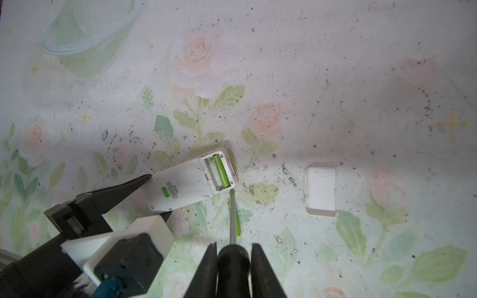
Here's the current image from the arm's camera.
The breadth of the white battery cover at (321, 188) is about 3.7 centimeters.
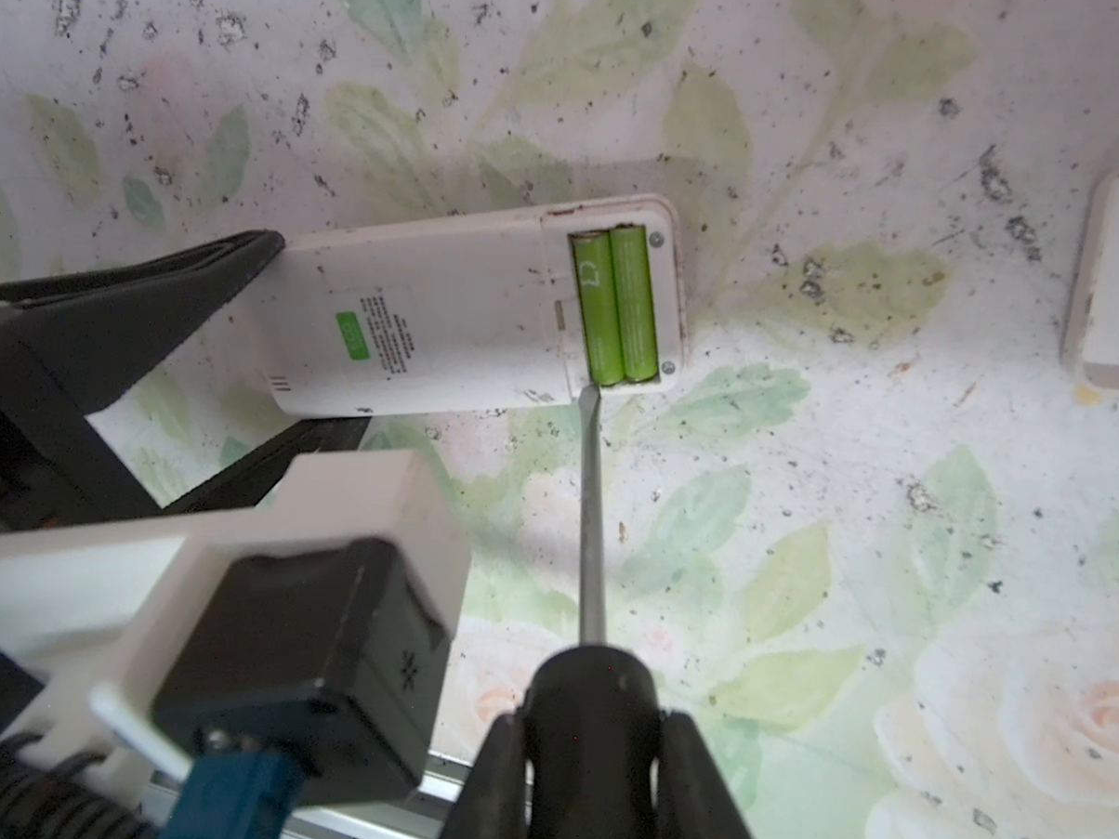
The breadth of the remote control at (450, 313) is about 5.5 centimeters.
